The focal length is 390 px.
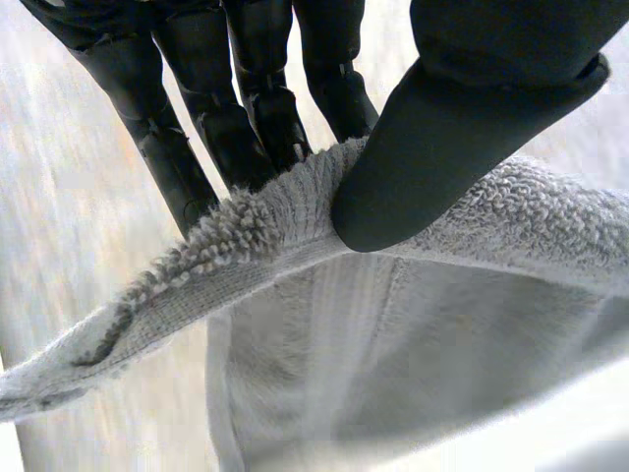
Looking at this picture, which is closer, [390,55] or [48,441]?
[48,441]

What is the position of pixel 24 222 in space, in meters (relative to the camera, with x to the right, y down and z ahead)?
(-0.422, -0.024, 0.554)

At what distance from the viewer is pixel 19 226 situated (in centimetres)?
55.2

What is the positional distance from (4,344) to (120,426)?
19.4 cm

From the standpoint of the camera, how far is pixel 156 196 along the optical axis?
1.927 ft

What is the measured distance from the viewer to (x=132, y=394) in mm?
532

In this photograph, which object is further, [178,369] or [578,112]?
[578,112]

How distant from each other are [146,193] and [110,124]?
12.7 cm

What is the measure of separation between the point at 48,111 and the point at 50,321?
12.58 inches

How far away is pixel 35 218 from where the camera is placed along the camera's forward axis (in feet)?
1.829

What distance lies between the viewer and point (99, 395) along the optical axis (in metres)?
0.526

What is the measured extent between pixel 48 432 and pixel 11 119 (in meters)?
0.458

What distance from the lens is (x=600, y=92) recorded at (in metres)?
0.740

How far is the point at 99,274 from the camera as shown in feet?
1.820

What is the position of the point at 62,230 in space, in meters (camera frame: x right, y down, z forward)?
(-0.370, -0.013, 0.559)

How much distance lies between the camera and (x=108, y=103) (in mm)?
605

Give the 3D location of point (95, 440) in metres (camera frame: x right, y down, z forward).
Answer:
(-0.296, 0.271, 0.516)

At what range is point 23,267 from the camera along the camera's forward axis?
0.544 m

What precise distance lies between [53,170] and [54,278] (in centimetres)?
16.3

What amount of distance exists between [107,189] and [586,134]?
0.844 meters
